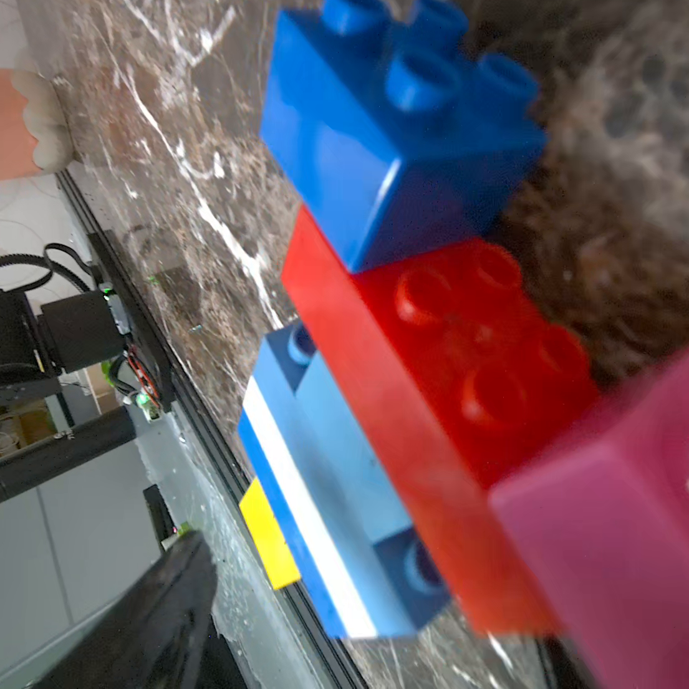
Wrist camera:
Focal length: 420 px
Getting the TCP in line with the small blue brick at column 402, row 139 takes 0.4 centimetres right and 8.3 centimetres up.
